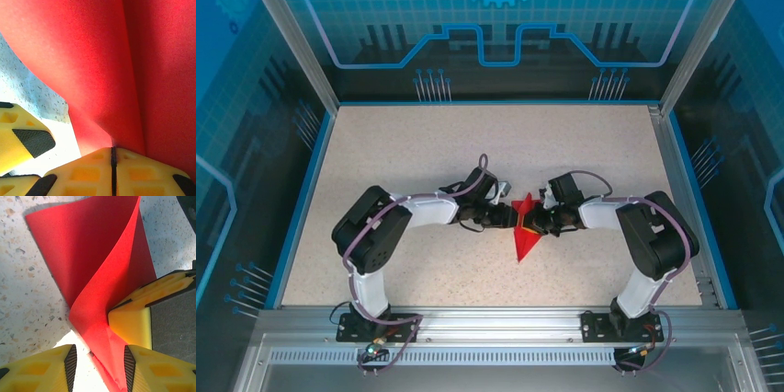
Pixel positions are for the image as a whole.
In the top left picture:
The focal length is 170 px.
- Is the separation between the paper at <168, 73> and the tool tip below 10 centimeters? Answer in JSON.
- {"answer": true}
